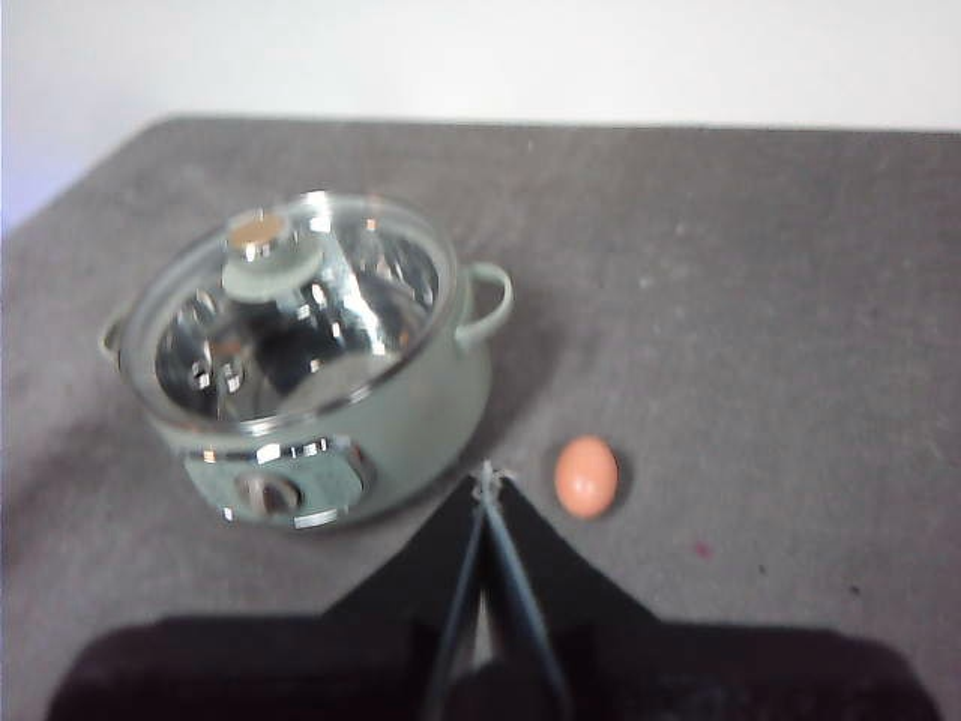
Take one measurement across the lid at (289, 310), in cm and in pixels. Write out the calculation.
Physical size ≈ 23.5 cm
Edge pixels: (122, 371), (453, 251)
Apparent size = √((453 - 122)² + (371 - 251)²) = 352 px
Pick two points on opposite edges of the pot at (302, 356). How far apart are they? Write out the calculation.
Physical size ≈ 22.0 cm
Edge pixels: (177, 456), (457, 262)
Apparent size = √((457 - 177)² + (456 - 262)²) = 341 px
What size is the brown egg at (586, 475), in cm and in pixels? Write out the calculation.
Physical size ≈ 5.5 cm
Edge pixels: (586, 436), (586, 517)
Apparent size = 517 - 436 = 81 px
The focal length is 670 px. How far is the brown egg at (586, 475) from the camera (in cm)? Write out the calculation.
Depth = focal length · physical size / apparent size = 670 · 5.5 / 81 = 45.5 cm
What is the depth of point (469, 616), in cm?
10.3
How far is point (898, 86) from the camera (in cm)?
66.5
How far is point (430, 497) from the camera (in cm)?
50.1
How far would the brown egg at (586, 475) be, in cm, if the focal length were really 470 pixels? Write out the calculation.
Depth = focal length · physical size / apparent size = 470 · 5.5 / 81 = 31.9 cm
